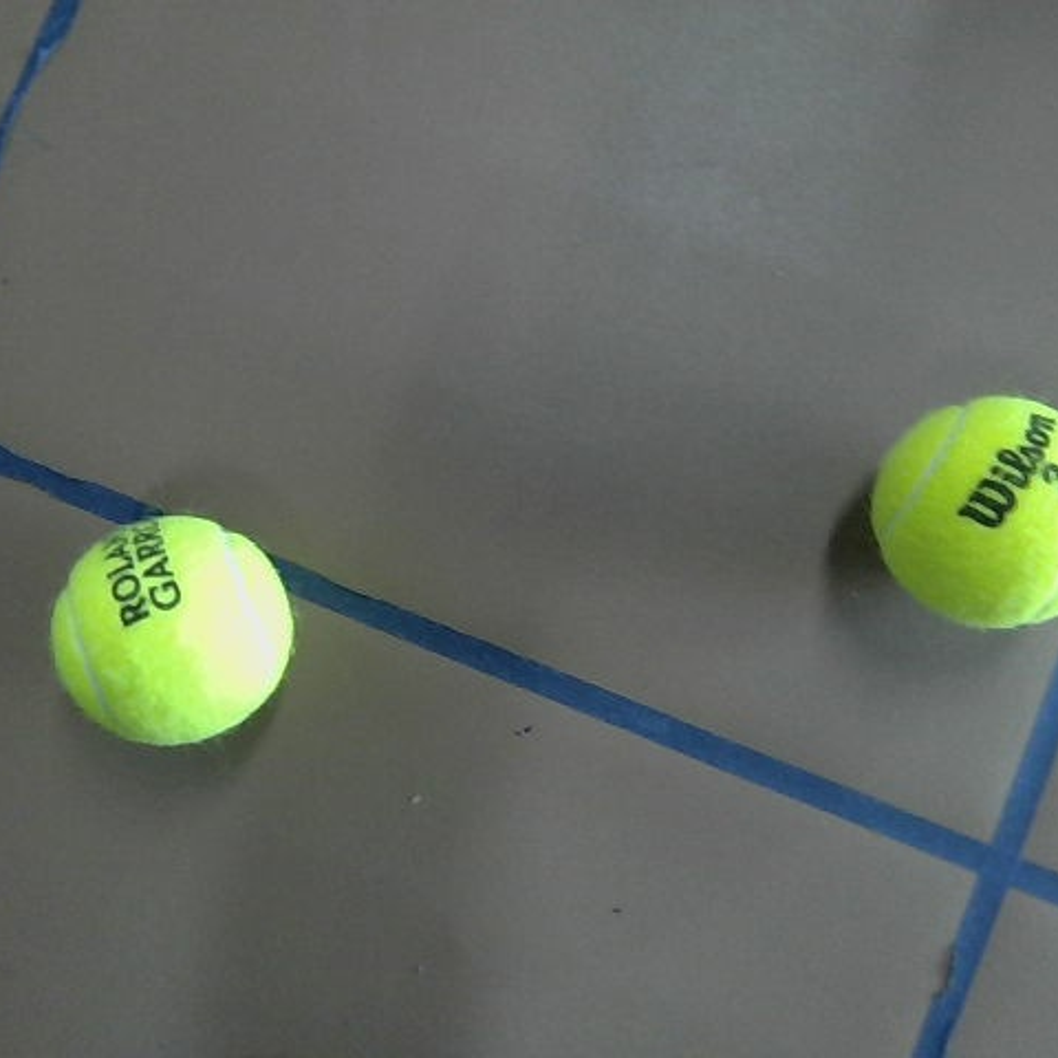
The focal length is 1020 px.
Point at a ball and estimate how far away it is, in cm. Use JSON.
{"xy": [170, 616], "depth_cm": 28.1}
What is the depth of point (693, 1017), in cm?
33.2
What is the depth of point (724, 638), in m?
0.341
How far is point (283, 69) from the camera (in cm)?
35.7
